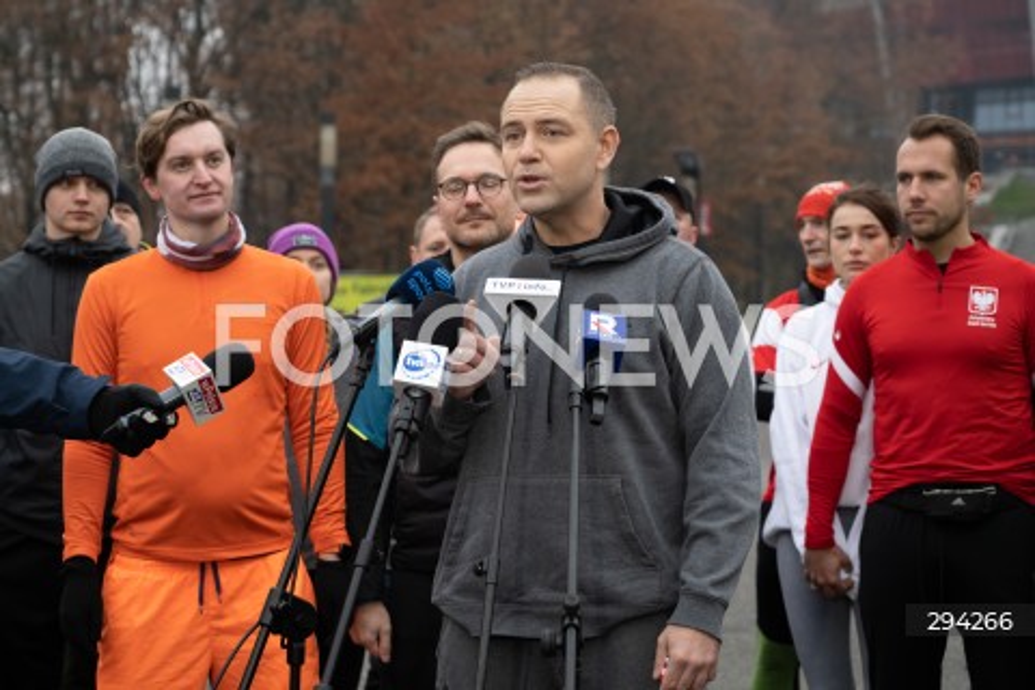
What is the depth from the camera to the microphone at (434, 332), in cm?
432.8
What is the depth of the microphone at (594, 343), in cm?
440.2
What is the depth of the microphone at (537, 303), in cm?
455.9
